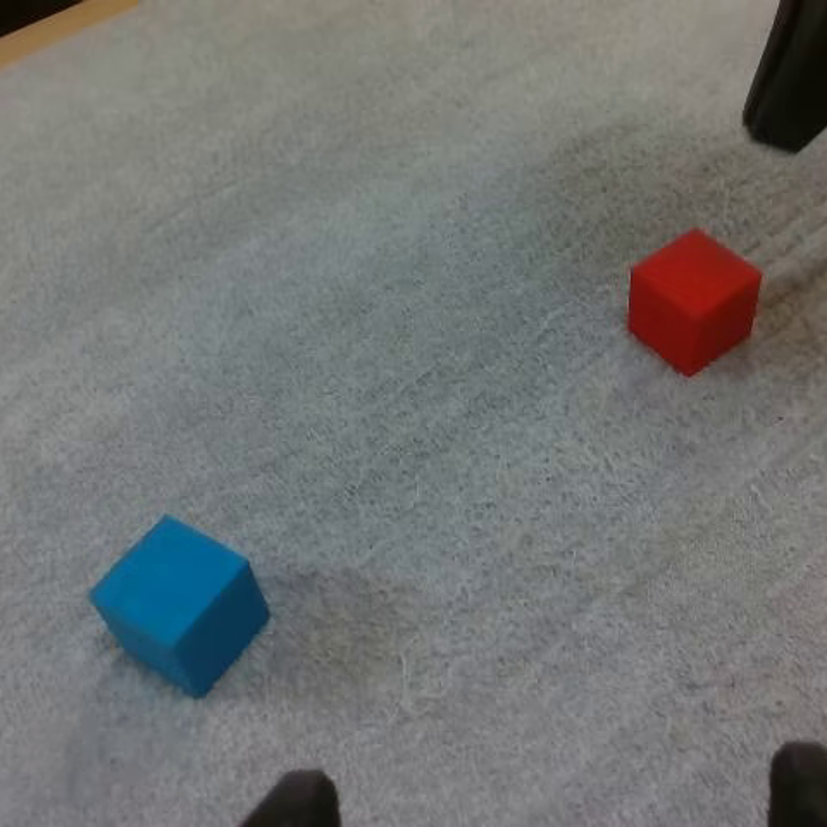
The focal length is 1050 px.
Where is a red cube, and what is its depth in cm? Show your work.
Location: (693, 302)
Edges: (644, 260), (743, 341)
Size in the image = sqrt((743 - 644)^2 + (341 - 260)^2) = 128 px
Real size ≈ 3.7 cm
Distance = focal length * real size / size in the image = 1050 * 3.7 / 128 = 30.4 cm
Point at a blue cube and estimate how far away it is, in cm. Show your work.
Location: (181, 603)
Edges: (125, 552), (240, 654)
Size in the image = sqrt((240 - 125)^2 + (654 - 552)^2) = 154 px
Real size ≈ 3.5 cm
Distance = focal length * real size / size in the image = 1050 * 3.5 / 154 = 23.9 cm
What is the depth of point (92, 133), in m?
0.381
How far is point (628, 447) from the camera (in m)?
0.282
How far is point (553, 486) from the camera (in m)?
0.275
